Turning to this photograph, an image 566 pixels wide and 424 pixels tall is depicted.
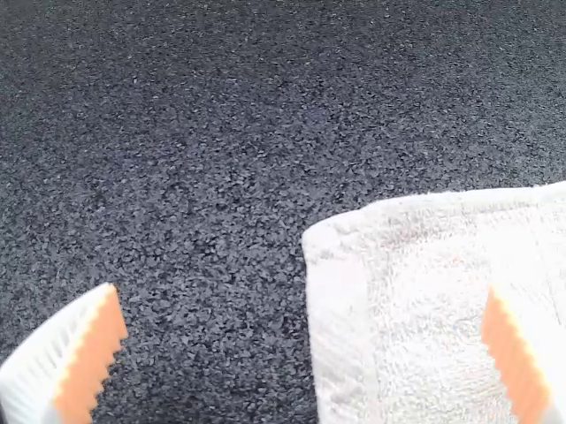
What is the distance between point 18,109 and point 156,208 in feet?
0.339

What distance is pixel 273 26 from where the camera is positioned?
20.6 cm

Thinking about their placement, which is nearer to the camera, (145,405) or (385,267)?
(145,405)

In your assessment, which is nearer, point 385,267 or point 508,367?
point 508,367

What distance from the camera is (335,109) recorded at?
180 mm

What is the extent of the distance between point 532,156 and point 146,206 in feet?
0.475

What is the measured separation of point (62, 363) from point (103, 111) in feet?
0.423

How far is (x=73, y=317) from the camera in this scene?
0.321 feet

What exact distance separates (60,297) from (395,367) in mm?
111

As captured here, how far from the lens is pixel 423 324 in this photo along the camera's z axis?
13.9 centimetres

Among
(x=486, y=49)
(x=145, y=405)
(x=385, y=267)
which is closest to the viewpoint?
(x=145, y=405)

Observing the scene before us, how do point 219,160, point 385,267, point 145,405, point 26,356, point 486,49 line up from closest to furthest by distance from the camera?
point 26,356
point 145,405
point 385,267
point 219,160
point 486,49

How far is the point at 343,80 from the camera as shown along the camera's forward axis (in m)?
0.187

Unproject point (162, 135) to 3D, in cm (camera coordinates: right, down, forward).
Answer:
(-5.5, -3.2, 17.5)

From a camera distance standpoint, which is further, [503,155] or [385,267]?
[503,155]

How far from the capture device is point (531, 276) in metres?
0.145

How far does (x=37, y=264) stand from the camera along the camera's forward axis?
149mm

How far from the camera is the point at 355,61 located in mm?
193

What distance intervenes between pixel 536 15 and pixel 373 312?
0.193m

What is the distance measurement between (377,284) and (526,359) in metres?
0.060

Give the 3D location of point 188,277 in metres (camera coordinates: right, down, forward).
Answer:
(-0.037, 0.018, 0.147)

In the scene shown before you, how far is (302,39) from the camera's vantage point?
201 millimetres

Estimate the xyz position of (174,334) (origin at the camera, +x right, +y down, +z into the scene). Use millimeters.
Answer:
(-40, 34, 138)
